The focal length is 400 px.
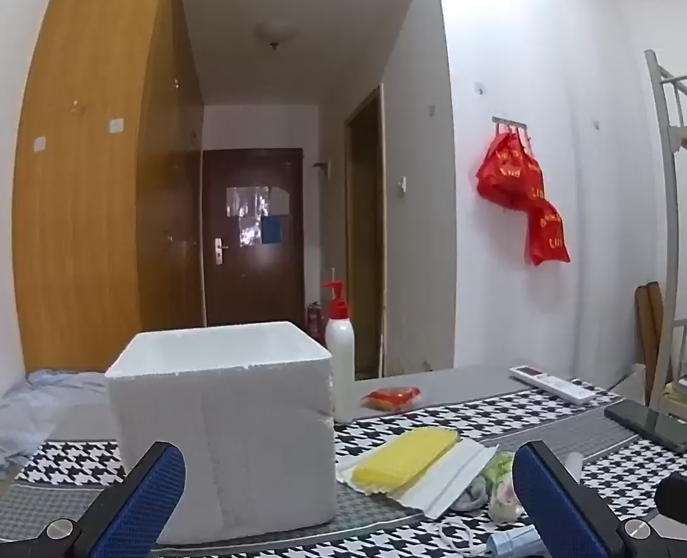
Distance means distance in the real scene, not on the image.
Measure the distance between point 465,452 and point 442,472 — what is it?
0.04 m

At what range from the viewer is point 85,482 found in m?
0.34

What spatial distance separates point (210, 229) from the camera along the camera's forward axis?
387.1 cm

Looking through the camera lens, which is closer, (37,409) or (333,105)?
(37,409)

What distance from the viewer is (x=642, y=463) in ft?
1.13

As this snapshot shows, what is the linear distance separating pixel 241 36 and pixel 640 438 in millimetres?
3077

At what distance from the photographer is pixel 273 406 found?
0.29 meters

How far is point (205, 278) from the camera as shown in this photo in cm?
388.3

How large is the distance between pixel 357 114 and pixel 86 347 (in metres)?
2.33

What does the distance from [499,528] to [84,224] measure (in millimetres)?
1614

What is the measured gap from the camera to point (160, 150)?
180.4cm

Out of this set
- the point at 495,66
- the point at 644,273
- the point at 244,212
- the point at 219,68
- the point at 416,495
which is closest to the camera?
the point at 416,495

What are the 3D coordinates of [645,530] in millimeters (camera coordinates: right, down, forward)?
(66, 51, 53)

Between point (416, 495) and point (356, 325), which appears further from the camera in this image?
point (356, 325)

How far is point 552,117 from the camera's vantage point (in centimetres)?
169.7

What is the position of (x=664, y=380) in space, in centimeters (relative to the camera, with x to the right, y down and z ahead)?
(129.0, 35.9, 116.8)

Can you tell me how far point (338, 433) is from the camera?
50.7cm

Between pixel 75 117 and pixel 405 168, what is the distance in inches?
64.14

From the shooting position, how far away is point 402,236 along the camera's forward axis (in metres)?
2.13

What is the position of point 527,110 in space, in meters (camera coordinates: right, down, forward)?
(0.875, -0.842, 1.653)

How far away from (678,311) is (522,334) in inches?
47.94

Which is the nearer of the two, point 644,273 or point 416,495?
point 416,495

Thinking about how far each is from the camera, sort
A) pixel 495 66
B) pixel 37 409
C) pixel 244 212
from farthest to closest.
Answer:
1. pixel 244 212
2. pixel 495 66
3. pixel 37 409
